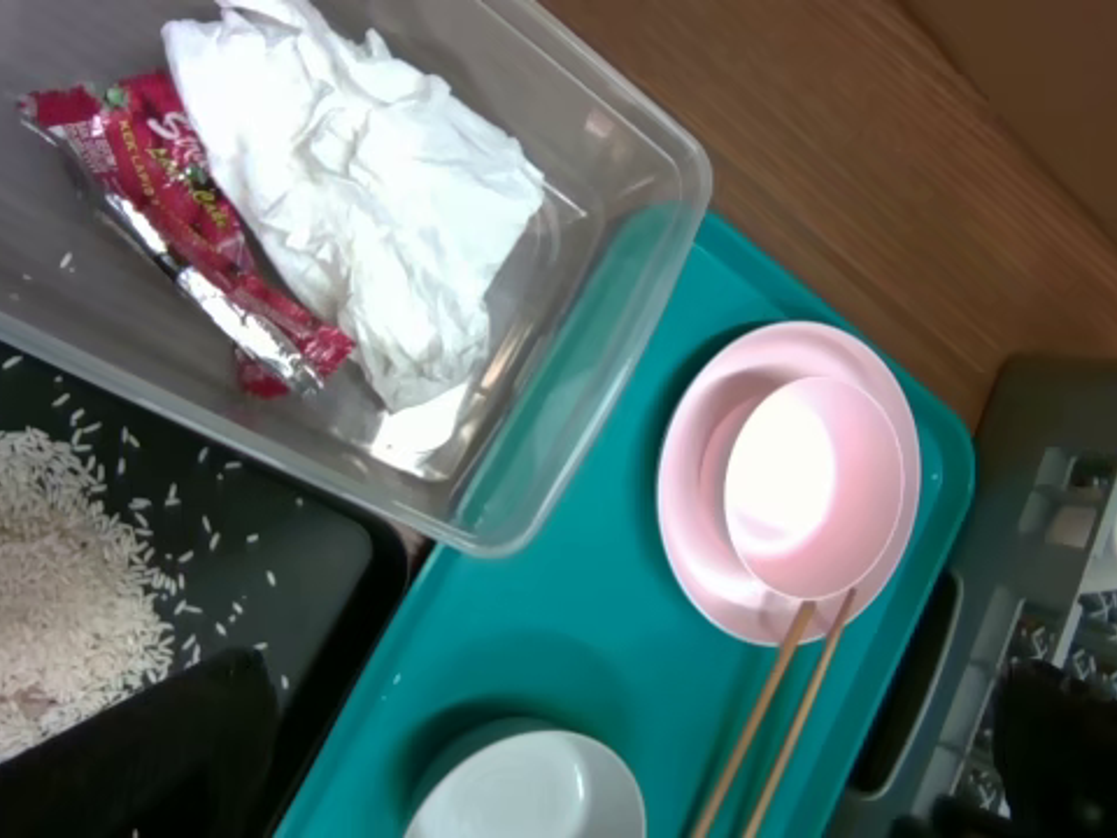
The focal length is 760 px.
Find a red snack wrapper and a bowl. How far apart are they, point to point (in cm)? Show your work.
Red snack wrapper: pixel (119, 126), depth: about 27.1 cm
Bowl: pixel (524, 780), depth: about 38.6 cm
Difference in the image plane: about 31.9 cm
Depth difference = 38.6 - 27.1 = 11.5 cm
Straight-line distance = sqrt(difference in the image plane^2 + depth difference^2) = sqrt(31.9^2 + 11.5^2) = 33.9 cm
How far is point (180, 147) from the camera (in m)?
0.28
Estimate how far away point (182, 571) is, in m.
0.32
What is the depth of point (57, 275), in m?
0.29
